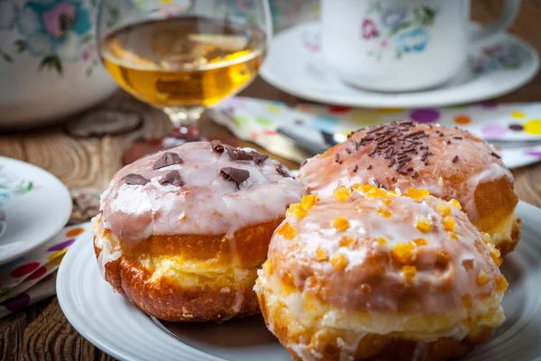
Q1. Can I get the width of the glass stem (cm)? Format: JSON
A1. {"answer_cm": 1.2}

Q2. Compare the white saucer at (325, 87) with the amber liquid in glass and say which is bigger. Format: JSON
A2. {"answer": "white saucer"}

Q3. Farther one, the white saucer at (325, 87) or the donut with white icing at (426, 170)? Format: JSON
A3. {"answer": "white saucer"}

Q4. Sanity check: how long is the donut with white icing at (426, 170) really (cm)? Format: JSON
A4. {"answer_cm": 7.6}

Q5. The amber liquid in glass is how far from the camera (cm)? Format: JSON
A5. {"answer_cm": 52.9}

Q6. Determine the distance from the donut with white icing at (426, 170) to the amber liquid in glass at (183, 60). (in cm) Format: JSON
A6. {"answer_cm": 17.3}

